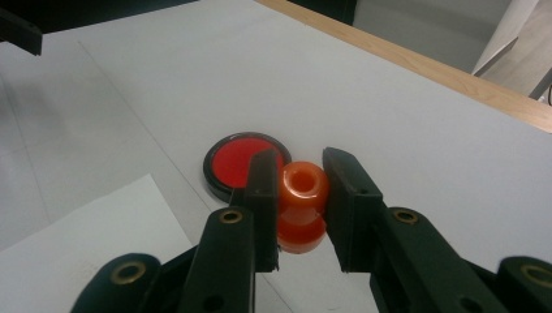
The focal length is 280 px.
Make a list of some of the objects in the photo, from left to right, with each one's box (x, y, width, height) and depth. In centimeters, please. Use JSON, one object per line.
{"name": "white paper sheet", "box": [0, 176, 191, 137], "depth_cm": 17.2}
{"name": "red and black disc", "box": [203, 132, 89, 70], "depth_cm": 21.9}

